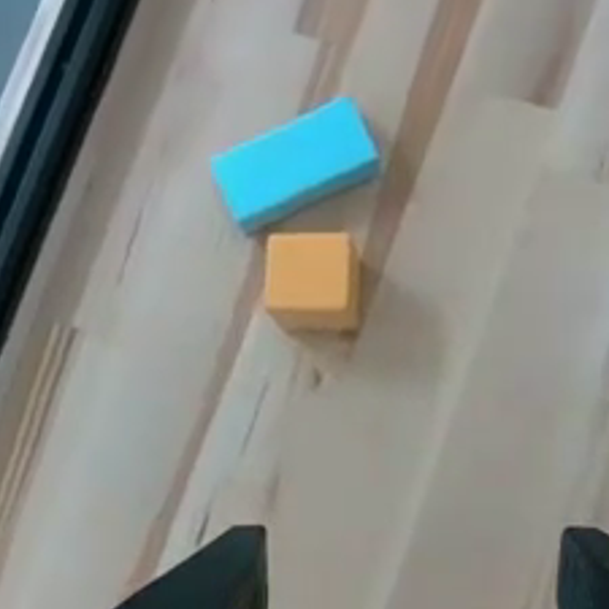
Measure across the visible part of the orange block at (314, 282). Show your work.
Actual size ≈ 3.5 cm
Edges: (264, 280), (362, 285)
Apparent size = √((362 - 264)² + (285 - 280)²) = 98 px
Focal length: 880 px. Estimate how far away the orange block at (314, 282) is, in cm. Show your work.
Distance from the camera = focal length × actual size / apparent size = 880 × 3.5 / 98 = 31.4 cm
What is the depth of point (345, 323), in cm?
33.0
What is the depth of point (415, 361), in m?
0.337
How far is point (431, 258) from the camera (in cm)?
34.2
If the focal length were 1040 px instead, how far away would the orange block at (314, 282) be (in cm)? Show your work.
Distance from the camera = focal length × actual size / apparent size = 1040 × 3.5 / 98 = 37.1 cm
